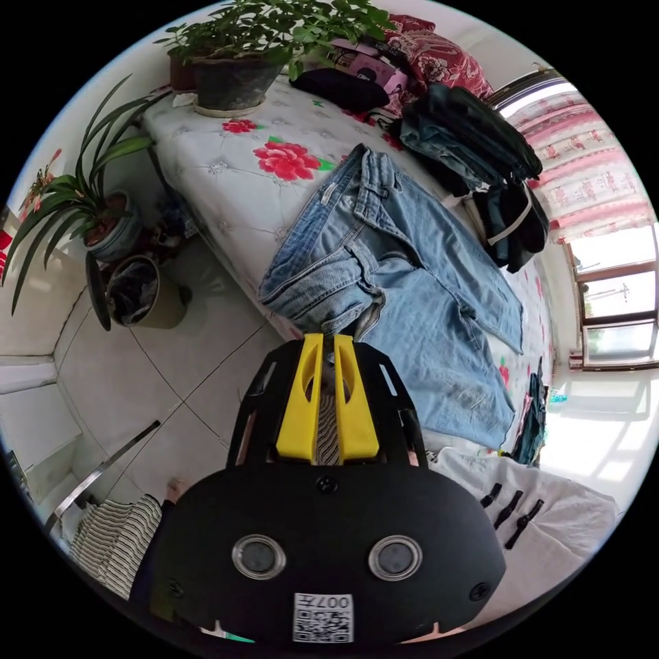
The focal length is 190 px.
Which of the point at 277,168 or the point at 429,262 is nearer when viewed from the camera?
the point at 277,168

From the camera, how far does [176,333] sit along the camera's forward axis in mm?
1139

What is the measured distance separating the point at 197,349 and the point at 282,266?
124.8 cm

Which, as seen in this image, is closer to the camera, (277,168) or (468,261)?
(277,168)

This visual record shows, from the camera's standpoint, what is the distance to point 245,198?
0.333m

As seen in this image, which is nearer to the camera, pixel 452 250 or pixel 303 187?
pixel 303 187

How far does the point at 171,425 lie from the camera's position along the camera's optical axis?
1029mm

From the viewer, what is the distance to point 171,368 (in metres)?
1.098

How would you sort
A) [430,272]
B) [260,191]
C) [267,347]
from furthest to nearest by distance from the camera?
[267,347]
[430,272]
[260,191]

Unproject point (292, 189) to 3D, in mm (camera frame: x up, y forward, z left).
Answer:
(352, 372, 98)

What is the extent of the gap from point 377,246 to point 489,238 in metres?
0.738

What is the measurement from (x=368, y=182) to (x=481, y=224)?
69.1 centimetres

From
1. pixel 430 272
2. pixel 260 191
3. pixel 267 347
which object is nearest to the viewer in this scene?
pixel 260 191

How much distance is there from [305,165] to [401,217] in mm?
303

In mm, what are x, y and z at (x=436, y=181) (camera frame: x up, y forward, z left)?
(701, 619, -463)

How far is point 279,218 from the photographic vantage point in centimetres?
36.3

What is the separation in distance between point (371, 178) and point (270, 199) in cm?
29.3

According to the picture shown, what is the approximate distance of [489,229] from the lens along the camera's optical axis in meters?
0.653

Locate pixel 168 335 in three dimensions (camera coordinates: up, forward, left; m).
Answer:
(0.011, 1.111, 1.230)

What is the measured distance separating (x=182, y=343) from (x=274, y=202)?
1313 millimetres

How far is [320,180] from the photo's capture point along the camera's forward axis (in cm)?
40.0

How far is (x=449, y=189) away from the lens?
614mm

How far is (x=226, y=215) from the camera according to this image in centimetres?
33.7
